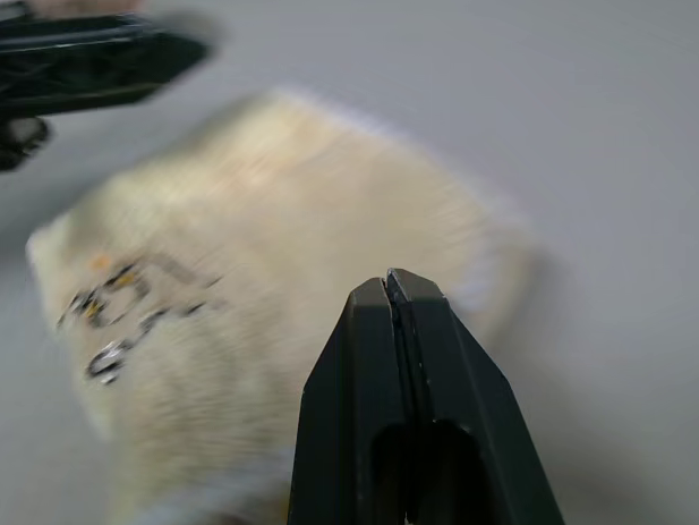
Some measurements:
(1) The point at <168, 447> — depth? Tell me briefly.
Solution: The estimated depth of the point at <168, 447> from the camera is 0.094 m.
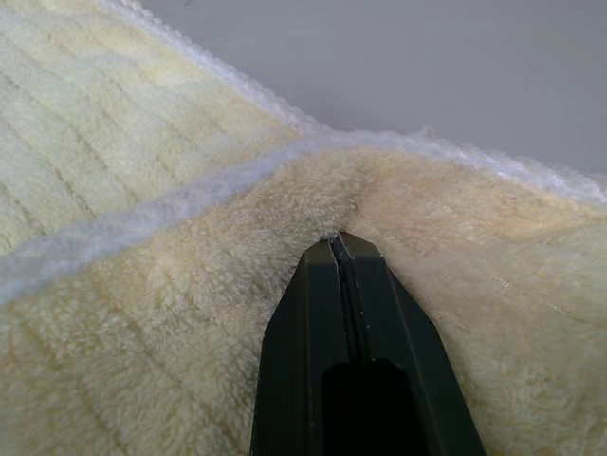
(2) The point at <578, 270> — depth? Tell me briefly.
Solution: The estimated depth of the point at <578, 270> from the camera is 0.085 m.
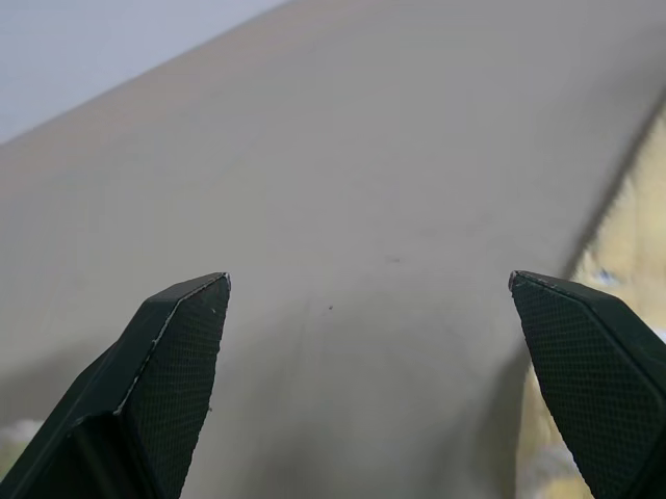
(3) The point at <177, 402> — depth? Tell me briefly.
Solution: The estimated depth of the point at <177, 402> from the camera is 0.071 m.
